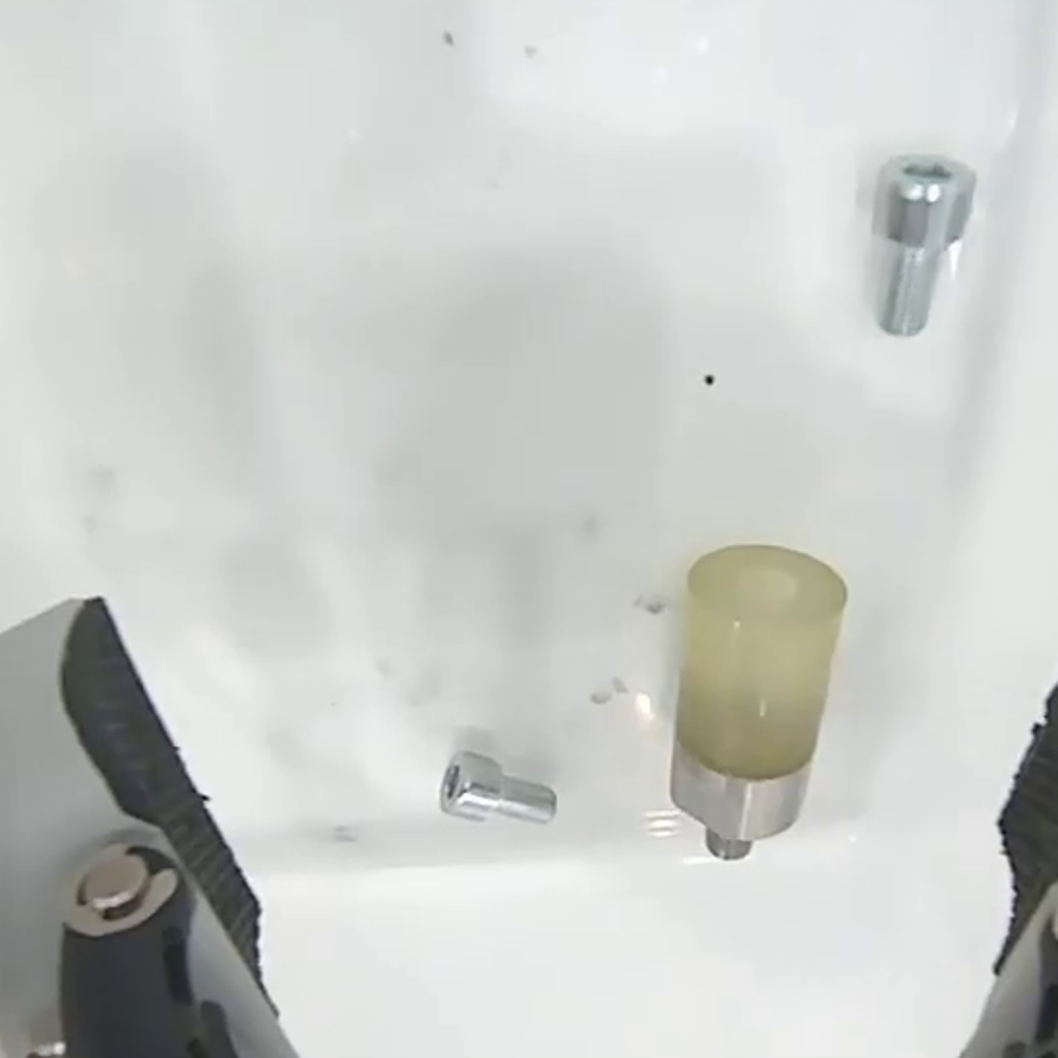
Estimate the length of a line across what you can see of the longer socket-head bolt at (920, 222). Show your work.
Actual size ≈ 2.4 cm
Edge pixels: (908, 335), (928, 155)
Size in pixels = √((928 - 908)² + (335 - 155)²) = 181 px
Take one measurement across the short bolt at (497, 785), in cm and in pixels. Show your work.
Actual size ≈ 2.2 cm
Edge pixels: (440, 783), (552, 787)
Size in pixels = √((552 - 440)² + (787 - 783)²) = 112 px
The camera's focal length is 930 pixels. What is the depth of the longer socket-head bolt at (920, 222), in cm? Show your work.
Depth = focal length · actual size / size in pixels = 930 · 2.4 / 181 = 12.3 cm
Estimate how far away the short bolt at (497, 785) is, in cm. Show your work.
Depth = focal length · actual size / size in pixels = 930 · 2.2 / 112 = 18.3 cm
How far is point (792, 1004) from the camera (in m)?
0.227
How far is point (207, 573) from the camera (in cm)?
15.6
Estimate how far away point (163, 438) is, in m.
0.142
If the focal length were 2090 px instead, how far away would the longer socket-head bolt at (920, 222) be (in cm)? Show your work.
Depth = focal length · actual size / size in pixels = 2090 · 2.4 / 181 = 27.7 cm
